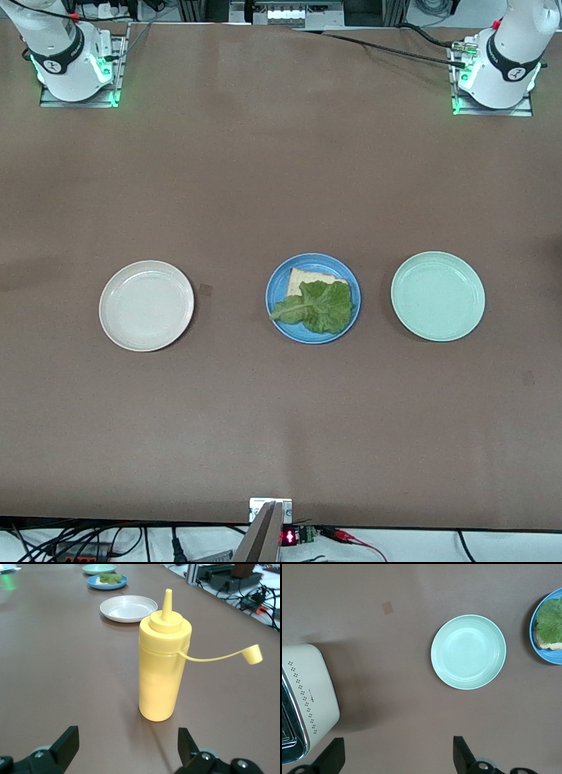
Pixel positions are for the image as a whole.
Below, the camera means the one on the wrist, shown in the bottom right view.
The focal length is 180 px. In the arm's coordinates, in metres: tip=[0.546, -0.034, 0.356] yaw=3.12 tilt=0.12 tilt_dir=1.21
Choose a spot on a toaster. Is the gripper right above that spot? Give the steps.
Toaster: at (310, 693)
Spot straight below the gripper: (412, 667)
Error right in the image ≈ -0.227 m
Error up in the image ≈ -0.034 m
Image right, in the arm's axes = (cos(yaw), sin(yaw)) = (cos(3.12), sin(3.12)) = (-1.000, 0.022)
Image up, in the arm's axes = (-sin(yaw), cos(yaw)) = (-0.022, -1.000)
Move = error right × image right + error up × image up = -0.227 × (-1.000, 0.022) + (-0.034) × (-0.022, -1.000) = (0.228, 0.029) m
Target = tip + move = (0.546, -0.034) + (0.228, 0.029) = (0.774, -0.005) m
Distance to move = √(0.228² + 0.029²) = 0.230 m
Lined up (within 0.02 m)? 0.230 ≥ 0.02, so no
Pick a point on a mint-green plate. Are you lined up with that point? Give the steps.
Mint-green plate: at (468, 651)
Spot straight below the gripper: (412, 667)
Error right in the image ≈ 0.152 m
Error up in the image ≈ 0.044 m
Image right, in the arm's axes = (cos(yaw), sin(yaw)) = (cos(3.12), sin(3.12)) = (-1.000, 0.022)
Image up, in the arm's axes = (-sin(yaw), cos(yaw)) = (-0.022, -1.000)
Move = error right × image right + error up × image up = 0.152 × (-1.000, 0.022) + 0.044 × (-0.022, -1.000) = (-0.153, -0.041) m
Target = tip + move = (0.546, -0.034) + (-0.153, -0.041) = (0.393, -0.075) m
Distance to move = √((-0.153)² + (-0.041)²) = 0.158 m
Lined up (within 0.02 m)? 0.158 ≥ 0.02, so no
